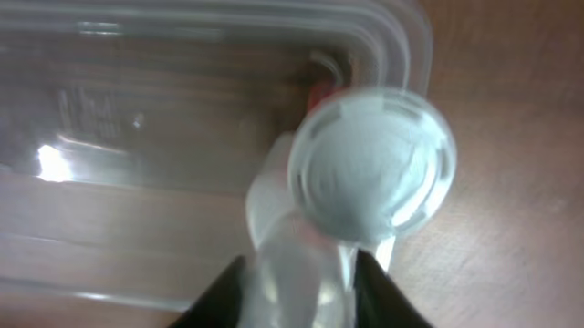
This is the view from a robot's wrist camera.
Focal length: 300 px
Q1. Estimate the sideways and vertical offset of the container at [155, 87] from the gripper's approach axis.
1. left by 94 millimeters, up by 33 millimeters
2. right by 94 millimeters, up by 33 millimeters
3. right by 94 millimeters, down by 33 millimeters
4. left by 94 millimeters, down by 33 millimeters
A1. 1

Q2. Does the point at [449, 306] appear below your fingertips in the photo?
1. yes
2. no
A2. 1

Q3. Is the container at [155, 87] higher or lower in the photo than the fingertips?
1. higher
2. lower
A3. 1

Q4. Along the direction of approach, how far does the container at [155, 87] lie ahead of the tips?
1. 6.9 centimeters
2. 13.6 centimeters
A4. 2

